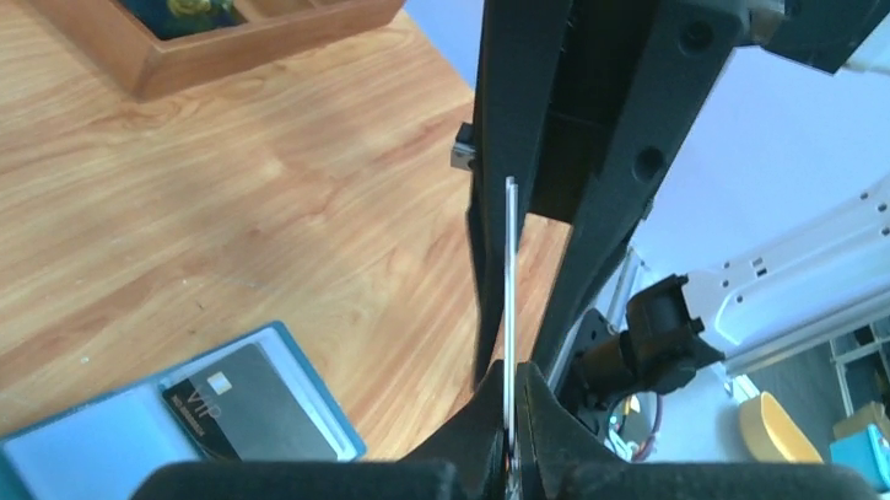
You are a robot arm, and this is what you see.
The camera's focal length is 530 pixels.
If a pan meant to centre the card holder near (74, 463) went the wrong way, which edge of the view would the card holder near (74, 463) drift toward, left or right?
Left.
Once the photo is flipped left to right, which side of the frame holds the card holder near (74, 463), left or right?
Right.
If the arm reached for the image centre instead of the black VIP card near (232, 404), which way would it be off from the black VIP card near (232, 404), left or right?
Right.
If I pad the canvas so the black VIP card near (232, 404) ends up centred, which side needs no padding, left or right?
Right.
